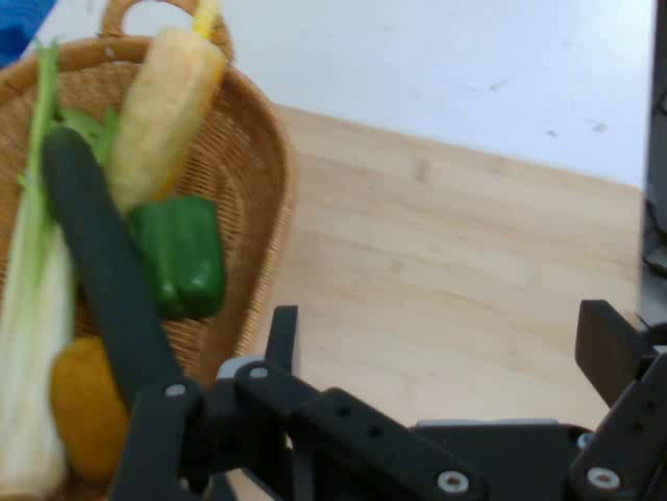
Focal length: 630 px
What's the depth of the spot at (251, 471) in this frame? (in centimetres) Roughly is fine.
14 centimetres

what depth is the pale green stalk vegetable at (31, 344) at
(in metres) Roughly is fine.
0.43 metres

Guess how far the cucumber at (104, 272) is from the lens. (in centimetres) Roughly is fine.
39 centimetres

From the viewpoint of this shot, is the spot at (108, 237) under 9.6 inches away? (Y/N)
N

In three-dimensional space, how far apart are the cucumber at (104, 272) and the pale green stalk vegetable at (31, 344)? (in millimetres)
87 millimetres

